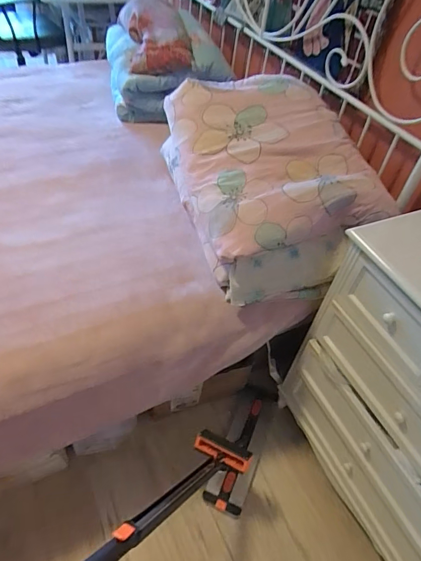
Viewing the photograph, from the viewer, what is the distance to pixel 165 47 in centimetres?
129.2

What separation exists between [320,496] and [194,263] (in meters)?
0.821

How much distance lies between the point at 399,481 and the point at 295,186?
2.358ft

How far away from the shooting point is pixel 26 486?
114.8 cm

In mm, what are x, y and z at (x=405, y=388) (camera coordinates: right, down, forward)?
(406, 225, 835)

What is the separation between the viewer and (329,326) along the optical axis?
3.309 ft

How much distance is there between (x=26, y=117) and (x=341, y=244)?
47.44 inches

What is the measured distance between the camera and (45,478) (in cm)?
117.1

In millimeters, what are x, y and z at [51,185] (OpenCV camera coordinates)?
(-484, -288, 1217)

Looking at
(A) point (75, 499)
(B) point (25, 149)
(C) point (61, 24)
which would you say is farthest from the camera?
(C) point (61, 24)

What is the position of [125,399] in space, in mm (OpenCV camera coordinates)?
(-197, 274, 924)

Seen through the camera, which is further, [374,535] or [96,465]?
[96,465]

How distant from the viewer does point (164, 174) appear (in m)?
1.285

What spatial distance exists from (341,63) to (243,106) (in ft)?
0.950

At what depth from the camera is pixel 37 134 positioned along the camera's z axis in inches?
54.67

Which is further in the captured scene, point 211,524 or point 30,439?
point 211,524

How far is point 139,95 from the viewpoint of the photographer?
1392 millimetres

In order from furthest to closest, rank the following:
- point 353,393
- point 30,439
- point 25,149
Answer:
point 25,149 → point 353,393 → point 30,439

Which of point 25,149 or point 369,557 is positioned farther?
point 25,149

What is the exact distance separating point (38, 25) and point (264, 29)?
1.758m

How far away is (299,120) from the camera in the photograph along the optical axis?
1.054 m

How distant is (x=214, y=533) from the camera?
111.9 cm

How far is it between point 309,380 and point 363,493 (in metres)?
0.312
